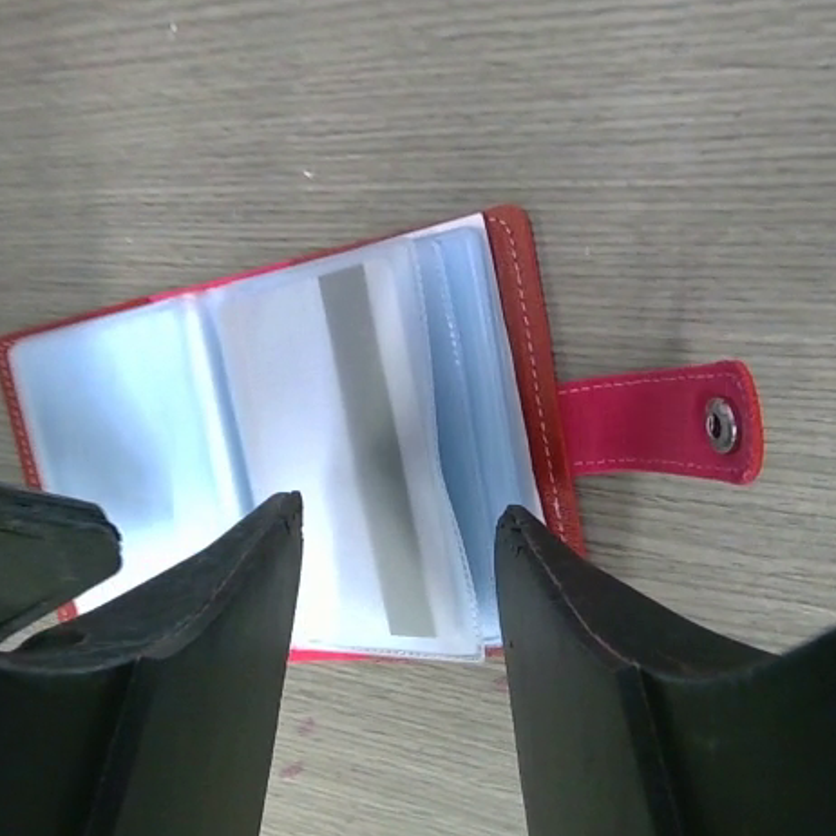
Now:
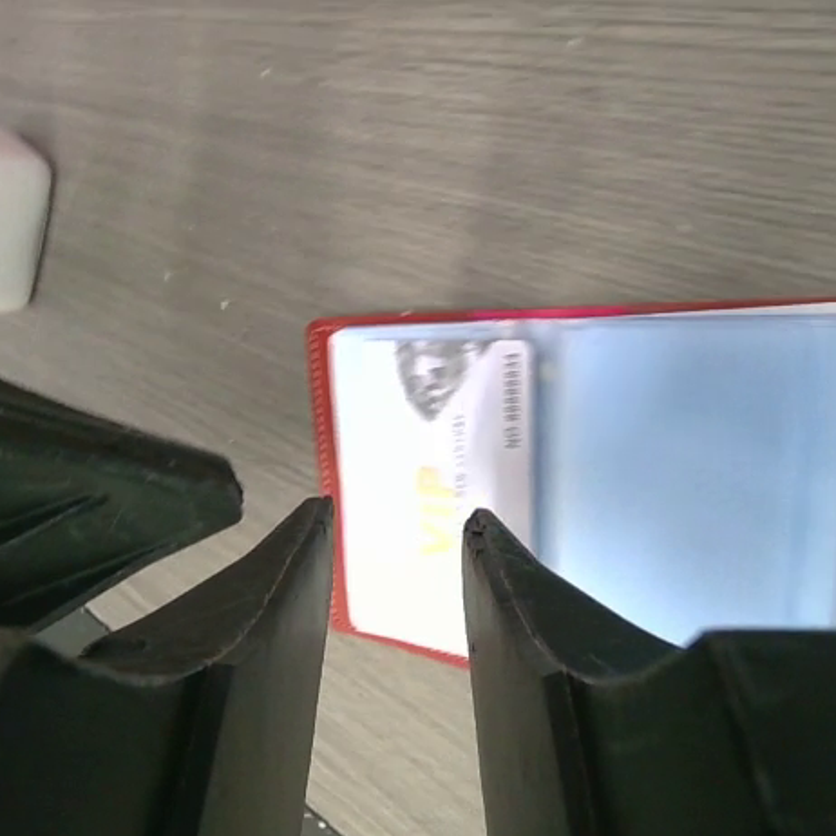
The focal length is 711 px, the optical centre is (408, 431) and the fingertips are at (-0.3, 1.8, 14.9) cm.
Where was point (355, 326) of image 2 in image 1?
[34, 334]
